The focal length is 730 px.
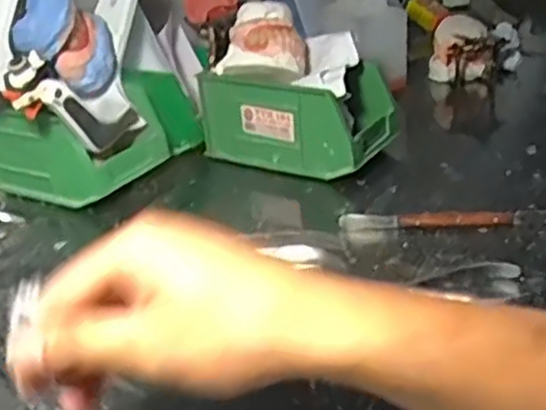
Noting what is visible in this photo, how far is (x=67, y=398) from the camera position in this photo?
1.045 ft

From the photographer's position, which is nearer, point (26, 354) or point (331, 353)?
point (331, 353)

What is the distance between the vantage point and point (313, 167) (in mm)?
674

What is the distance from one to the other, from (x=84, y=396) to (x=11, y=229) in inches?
13.79

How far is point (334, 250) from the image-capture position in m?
0.546

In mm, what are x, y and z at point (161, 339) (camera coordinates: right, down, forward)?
(-43, 52, 284)

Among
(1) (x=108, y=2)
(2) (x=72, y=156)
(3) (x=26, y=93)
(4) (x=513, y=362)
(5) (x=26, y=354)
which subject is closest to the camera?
(4) (x=513, y=362)

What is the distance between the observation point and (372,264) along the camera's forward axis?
529 millimetres

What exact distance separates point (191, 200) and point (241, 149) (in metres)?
0.075

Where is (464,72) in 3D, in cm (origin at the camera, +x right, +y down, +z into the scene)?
(23.9, -16.6, 90.0)

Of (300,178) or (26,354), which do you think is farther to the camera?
(300,178)

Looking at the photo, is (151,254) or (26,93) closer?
(151,254)

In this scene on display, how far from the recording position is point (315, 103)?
25.21 inches

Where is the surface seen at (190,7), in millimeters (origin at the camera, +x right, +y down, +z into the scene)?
(-94, -227, 841)

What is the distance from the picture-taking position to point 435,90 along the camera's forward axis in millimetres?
920

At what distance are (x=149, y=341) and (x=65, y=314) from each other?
42 mm

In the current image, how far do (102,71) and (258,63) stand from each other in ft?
0.454

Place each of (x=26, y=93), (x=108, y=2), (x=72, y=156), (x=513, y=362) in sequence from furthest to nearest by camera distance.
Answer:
(x=108, y=2), (x=72, y=156), (x=26, y=93), (x=513, y=362)

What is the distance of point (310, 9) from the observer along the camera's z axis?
3.285 feet

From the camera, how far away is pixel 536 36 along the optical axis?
1457mm

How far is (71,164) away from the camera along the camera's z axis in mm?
633

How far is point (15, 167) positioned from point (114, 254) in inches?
16.58

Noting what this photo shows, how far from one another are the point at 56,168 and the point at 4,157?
0.221ft
